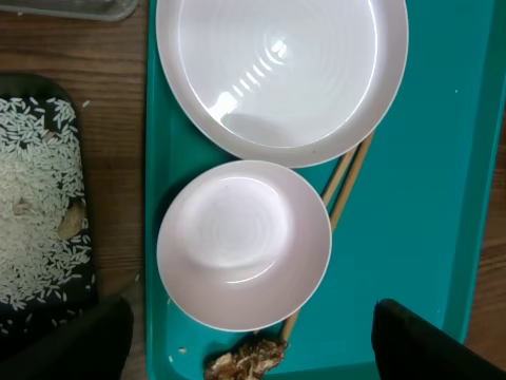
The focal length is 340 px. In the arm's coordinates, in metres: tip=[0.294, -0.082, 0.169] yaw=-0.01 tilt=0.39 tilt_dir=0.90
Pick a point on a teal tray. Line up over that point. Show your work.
Teal tray: pixel (408, 233)
Where the gripper would land: (198, 204)
Gap right in the image ≈ 0.192 m
Gap up in the image ≈ -0.037 m
Image right, in the arm's axes = (cos(yaw), sin(yaw)) = (cos(-0.01), sin(-0.01)) = (1.000, -0.010)
Image up, in the arm's axes = (-sin(yaw), cos(yaw)) = (0.010, 1.000)
Move = gap right × image right + gap up × image up = 0.192 × (1.000, -0.010) + (-0.037) × (0.010, 1.000) = (0.192, -0.039) m
Target = tip + move = (0.294, -0.082) + (0.192, -0.039) = (0.486, -0.121) m
Distance to move = √(0.192² + (-0.039)²) = 0.196 m
Lined up before the move (within 0.02 m)? 0.196 ≥ 0.02, so no
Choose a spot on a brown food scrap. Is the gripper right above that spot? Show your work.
Brown food scrap: pixel (71, 225)
Where the gripper would land: (198, 204)
Gap right in the image ≈ -0.090 m
Gap up in the image ≈ -0.014 m
Image right, in the arm's axes = (cos(yaw), sin(yaw)) = (cos(-0.01), sin(-0.01)) = (1.000, -0.010)
Image up, in the arm's axes = (-sin(yaw), cos(yaw)) = (0.010, 1.000)
Move = gap right × image right + gap up × image up = -0.090 × (1.000, -0.010) + (-0.014) × (0.010, 1.000) = (-0.090, -0.013) m
Target = tip + move = (0.294, -0.082) + (-0.090, -0.013) = (0.204, -0.095) m
Distance to move = √((-0.090)² + (-0.013)²) = 0.091 m
Lined up (within 0.02 m)? 0.091 ≥ 0.02, so no
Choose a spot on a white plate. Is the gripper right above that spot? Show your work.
White plate: pixel (285, 69)
Where the gripper would land: (198, 204)
Gap right in the image ≈ 0.067 m
Gap up in the image ≈ 0.101 m
Image right, in the arm's axes = (cos(yaw), sin(yaw)) = (cos(-0.01), sin(-0.01)) = (1.000, -0.010)
Image up, in the arm's axes = (-sin(yaw), cos(yaw)) = (0.010, 1.000)
Move = gap right × image right + gap up × image up = 0.067 × (1.000, -0.010) + 0.101 × (0.010, 1.000) = (0.068, 0.100) m
Target = tip + move = (0.294, -0.082) + (0.068, 0.100) = (0.362, 0.018) m
Distance to move = √(0.068² + 0.100²) = 0.121 m
Lined up (within 0.02 m)? 0.121 ≥ 0.02, so no
